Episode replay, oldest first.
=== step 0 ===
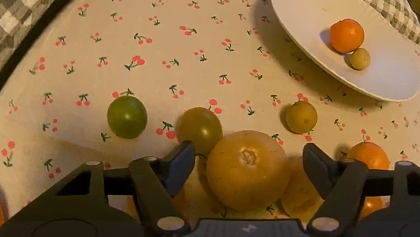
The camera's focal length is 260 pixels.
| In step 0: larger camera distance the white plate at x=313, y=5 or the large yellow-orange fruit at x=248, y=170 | white plate |
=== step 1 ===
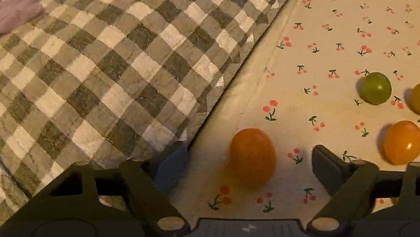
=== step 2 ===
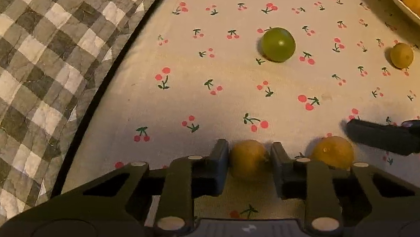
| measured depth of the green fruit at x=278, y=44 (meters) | 0.20 |
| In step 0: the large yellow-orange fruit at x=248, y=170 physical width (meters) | 0.05 |
